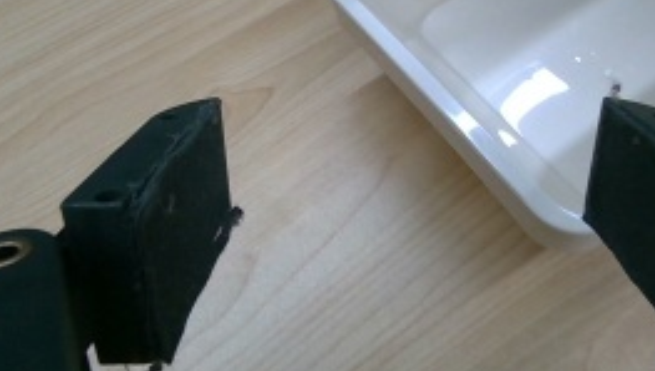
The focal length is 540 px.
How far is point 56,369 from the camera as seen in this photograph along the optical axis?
56 millimetres

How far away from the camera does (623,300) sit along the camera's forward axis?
0.17 meters

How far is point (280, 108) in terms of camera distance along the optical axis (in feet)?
0.77

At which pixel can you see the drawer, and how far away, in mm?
(541, 61), 223 mm

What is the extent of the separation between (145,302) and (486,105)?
0.572 feet

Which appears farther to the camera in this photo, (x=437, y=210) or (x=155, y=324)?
(x=437, y=210)

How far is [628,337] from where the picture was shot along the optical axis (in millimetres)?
170

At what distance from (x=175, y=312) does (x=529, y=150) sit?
0.529 ft

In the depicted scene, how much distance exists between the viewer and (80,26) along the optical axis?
0.28 meters

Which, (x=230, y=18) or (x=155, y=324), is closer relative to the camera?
(x=155, y=324)

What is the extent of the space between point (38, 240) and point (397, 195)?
14.8 centimetres

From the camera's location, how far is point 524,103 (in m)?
0.22

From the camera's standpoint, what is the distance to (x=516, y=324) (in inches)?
7.02

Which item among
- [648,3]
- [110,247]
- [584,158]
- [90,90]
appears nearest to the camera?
[110,247]

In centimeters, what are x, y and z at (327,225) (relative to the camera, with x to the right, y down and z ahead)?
(0.1, 1.5, 20.7)

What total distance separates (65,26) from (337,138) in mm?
163

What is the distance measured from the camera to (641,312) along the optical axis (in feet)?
0.57

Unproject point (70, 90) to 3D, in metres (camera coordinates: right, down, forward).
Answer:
(-0.120, -0.045, 0.262)
